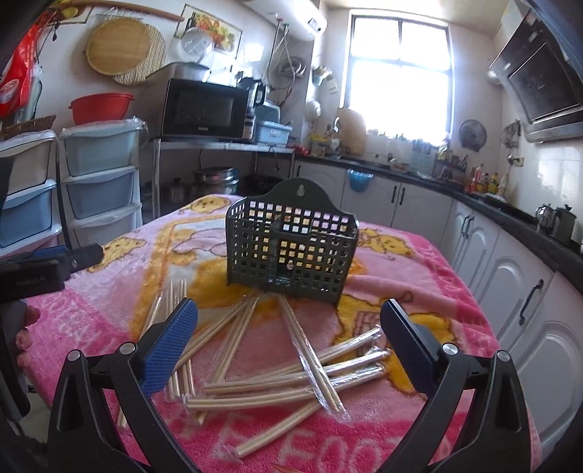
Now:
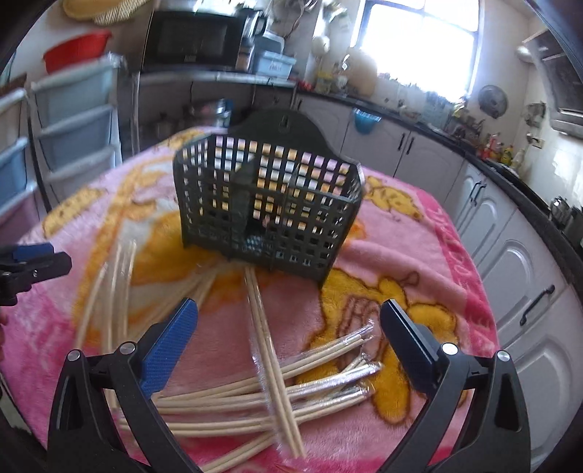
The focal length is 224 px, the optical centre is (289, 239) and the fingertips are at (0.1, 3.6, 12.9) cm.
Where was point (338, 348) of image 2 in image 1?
[355, 342]
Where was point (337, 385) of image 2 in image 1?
[360, 364]
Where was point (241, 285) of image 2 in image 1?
[278, 308]
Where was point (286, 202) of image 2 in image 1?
[308, 244]
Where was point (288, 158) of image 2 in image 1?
[304, 216]
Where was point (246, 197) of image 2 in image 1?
[276, 244]
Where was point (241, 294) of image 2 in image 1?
[279, 313]
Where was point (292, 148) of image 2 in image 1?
[307, 209]
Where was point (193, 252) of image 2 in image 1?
[235, 287]
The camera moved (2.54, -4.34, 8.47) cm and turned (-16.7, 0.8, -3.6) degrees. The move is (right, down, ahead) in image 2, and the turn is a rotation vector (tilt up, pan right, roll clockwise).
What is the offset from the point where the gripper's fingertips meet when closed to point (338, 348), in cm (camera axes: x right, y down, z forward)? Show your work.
In image 1: (355, 342)
Lens distortion: large, but it mostly cancels out here
With the camera's turn undone = (355, 342) rotated by (16.7, -0.8, 3.6) degrees = (342, 274)
Shift in y = 274 - 348 = -74 px
Pixels from centre = 274 - 239 = 35 px
Depth = (focal length * move down - pixels from centre * move ahead) / shift = (224 * (-4.34) - 35 * 8.47) / (-74) = (-972.16 - 296.45) / (-74) = -1268.61 / (-74) = 17.1 cm
Right of the camera ~ 4.2 cm
Down from the camera ~ 9.2 cm
Offset = (right, down, depth) - fingertips = (4.2, 9.2, 17.1) - (0.1, 3.6, 12.9) = (4.1, 5.6, 4.2) cm
If I closed now, would that point be between the fingertips? no
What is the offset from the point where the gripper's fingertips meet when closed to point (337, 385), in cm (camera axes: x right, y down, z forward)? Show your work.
In image 1: (360, 364)
Lens distortion: large, but it mostly cancels out here
With the camera's turn undone = (360, 364) rotated by (16.7, -0.8, 3.6) degrees = (344, 292)
Shift in y = 292 - 385 = -93 px
Pixels from centre = 292 - 239 = 53 px
Depth = (focal length * move down - pixels from centre * move ahead) / shift = (224 * (-4.34) - 53 * 8.47) / (-93) = (-972.16 - 448.91) / (-93) = -1421.07 / (-93) = 15.3 cm
Right of the camera ~ 4.0 cm
Down from the camera ~ 12.1 cm
Offset = (right, down, depth) - fingertips = (4.0, 12.1, 15.3) - (0.1, 3.6, 12.9) = (3.9, 8.5, 2.4) cm
If I closed now, would that point be between the fingertips? no
